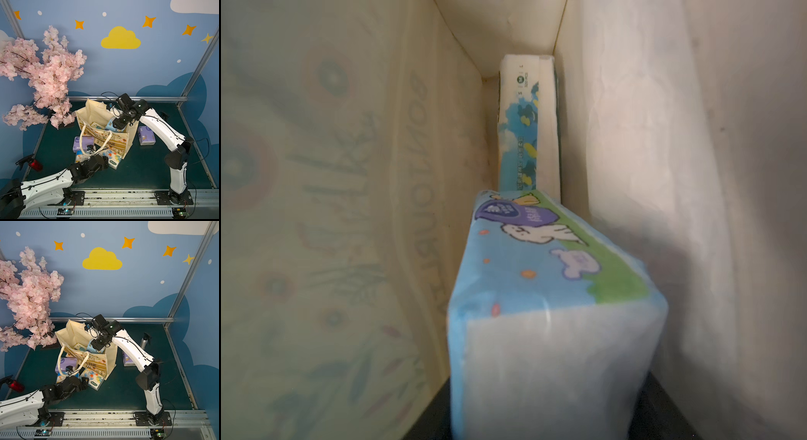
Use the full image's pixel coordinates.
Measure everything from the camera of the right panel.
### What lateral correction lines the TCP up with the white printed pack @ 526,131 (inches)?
0.7 inches to the left, roughly.

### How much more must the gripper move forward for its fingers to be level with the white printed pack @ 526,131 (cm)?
15.4 centimetres in the pointing direction.

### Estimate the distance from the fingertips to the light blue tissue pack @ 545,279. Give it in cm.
Roughly 4.8 centimetres.

